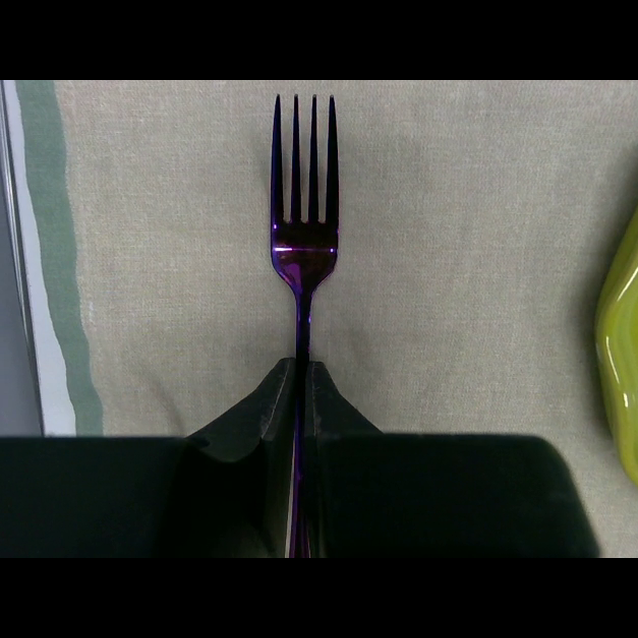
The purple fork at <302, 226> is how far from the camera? Roughly 127 millimeters from the viewpoint.
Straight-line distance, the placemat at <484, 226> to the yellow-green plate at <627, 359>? 63 millimeters
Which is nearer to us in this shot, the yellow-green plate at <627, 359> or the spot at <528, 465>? The spot at <528, 465> sits closer.
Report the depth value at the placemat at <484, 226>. Looks like 134 millimeters.
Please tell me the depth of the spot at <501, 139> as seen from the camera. Roughly 126 millimeters.
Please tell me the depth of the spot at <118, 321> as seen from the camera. Maybe 150 millimeters.
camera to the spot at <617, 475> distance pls Somewhere near 150 millimeters.
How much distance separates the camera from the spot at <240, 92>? It's about 128 millimeters away.
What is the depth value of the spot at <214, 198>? Its depth is about 136 millimeters.
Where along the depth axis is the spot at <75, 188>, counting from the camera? About 139 millimeters from the camera.
